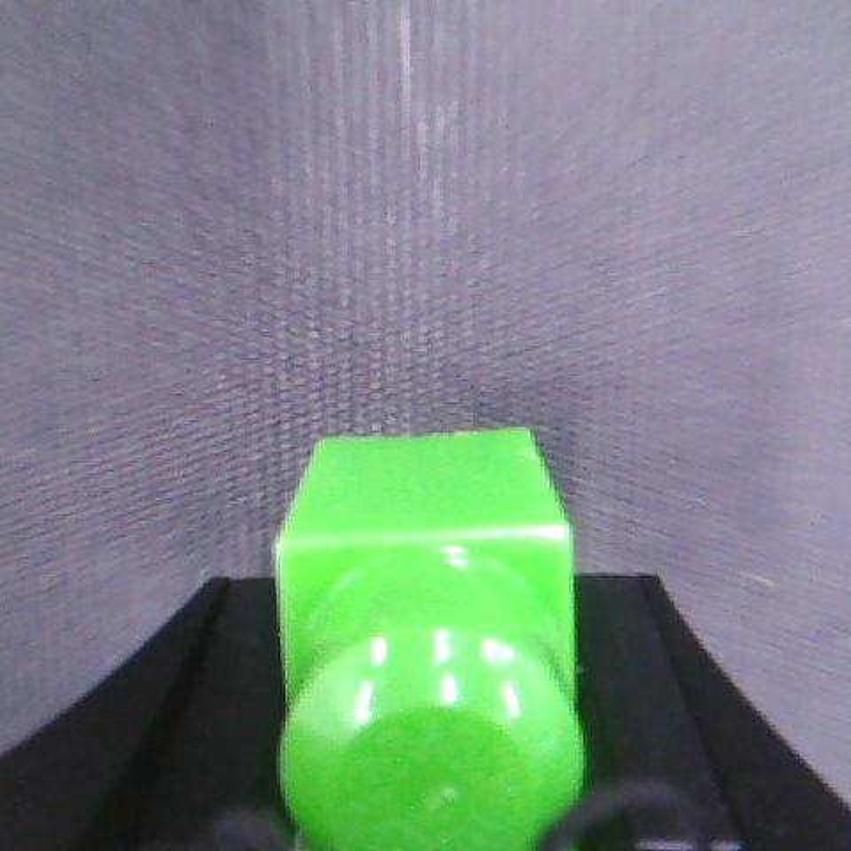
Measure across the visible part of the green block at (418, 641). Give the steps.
Actual size ≈ 2.9 cm
Endpoints: (282, 644), (573, 638)
Size in pixels = √((573 − 282)² + (644 − 638)²) = 291 px
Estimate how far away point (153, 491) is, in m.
0.152
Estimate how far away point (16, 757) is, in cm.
7.4
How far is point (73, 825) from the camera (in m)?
0.063
